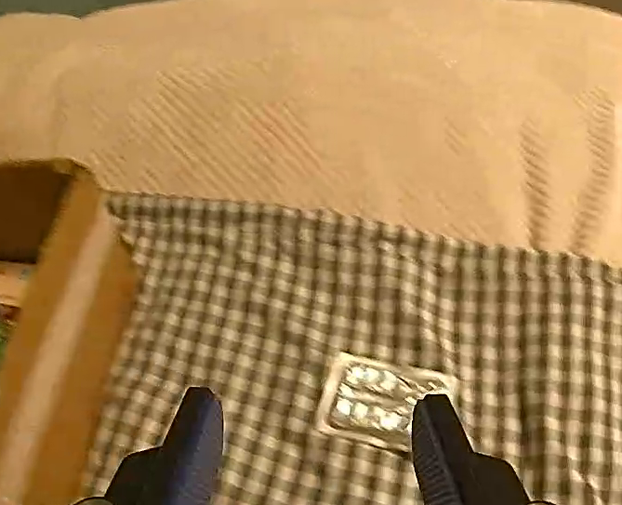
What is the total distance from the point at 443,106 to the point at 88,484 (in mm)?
491

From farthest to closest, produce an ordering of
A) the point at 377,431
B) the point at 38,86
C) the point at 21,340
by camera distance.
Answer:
the point at 38,86 > the point at 377,431 > the point at 21,340

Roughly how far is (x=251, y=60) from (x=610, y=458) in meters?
0.538

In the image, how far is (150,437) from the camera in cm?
41.3

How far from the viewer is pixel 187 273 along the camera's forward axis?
0.518 meters

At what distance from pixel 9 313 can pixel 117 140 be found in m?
0.238

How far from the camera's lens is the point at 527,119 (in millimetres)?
572

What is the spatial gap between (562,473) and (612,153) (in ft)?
1.137

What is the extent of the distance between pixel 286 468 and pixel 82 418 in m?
0.157

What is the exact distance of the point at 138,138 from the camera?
1.990 ft

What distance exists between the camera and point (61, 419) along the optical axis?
14.03 inches

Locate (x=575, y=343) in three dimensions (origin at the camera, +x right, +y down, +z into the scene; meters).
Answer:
(0.210, 0.073, 0.418)

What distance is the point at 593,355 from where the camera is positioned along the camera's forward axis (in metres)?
0.412

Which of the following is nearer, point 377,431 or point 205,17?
point 377,431

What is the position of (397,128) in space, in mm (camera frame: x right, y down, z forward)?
(88, -126, 571)

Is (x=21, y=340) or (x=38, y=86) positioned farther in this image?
(x=38, y=86)

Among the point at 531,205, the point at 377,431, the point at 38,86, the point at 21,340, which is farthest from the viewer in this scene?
the point at 38,86

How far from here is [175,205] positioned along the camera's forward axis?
55.6 cm

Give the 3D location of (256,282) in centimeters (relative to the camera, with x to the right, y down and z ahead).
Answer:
(-4.8, 2.6, 50.3)

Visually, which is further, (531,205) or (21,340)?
(531,205)

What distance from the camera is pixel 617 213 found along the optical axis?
1.655 ft

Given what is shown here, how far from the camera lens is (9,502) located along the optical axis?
11.27 inches

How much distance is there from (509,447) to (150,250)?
37.0 centimetres
